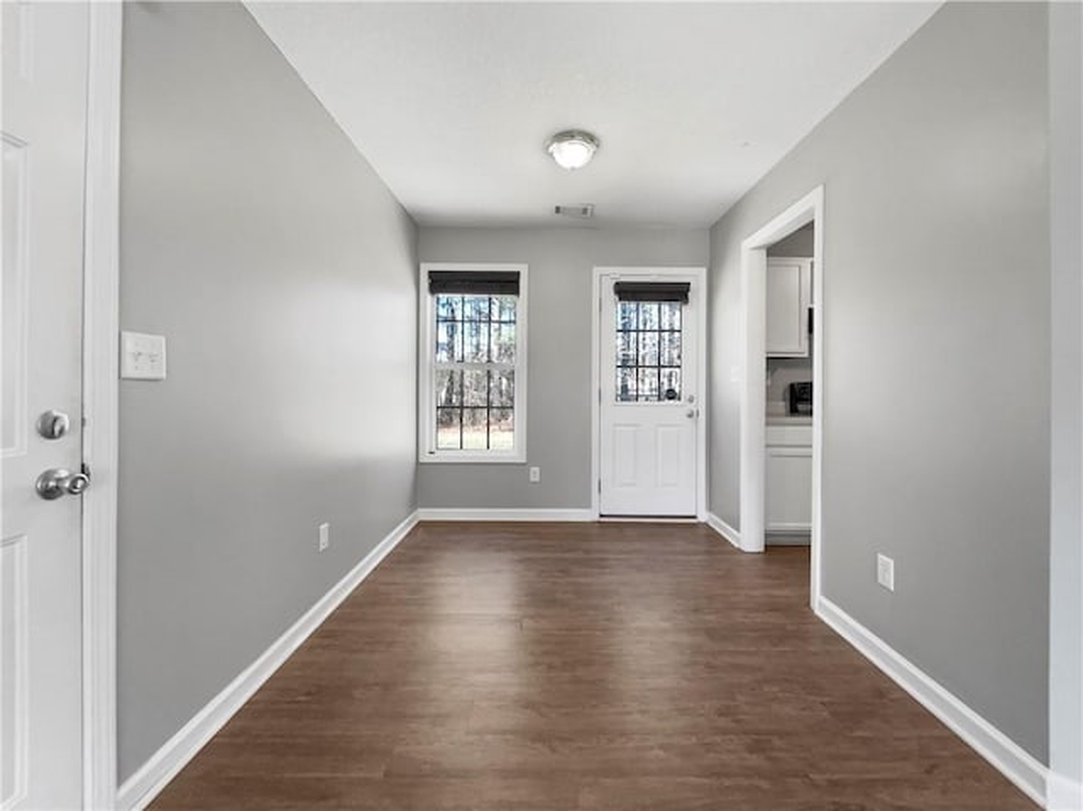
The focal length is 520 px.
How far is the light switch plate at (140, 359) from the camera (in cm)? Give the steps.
Opposite edges: (143, 333), (143, 380)
Real span ~ 12.4 cm
Span in the image = 380 - 333 = 47 px
Depth = focal length * real span / span in the image = 520 * 12.4 / 47 = 137.2 cm
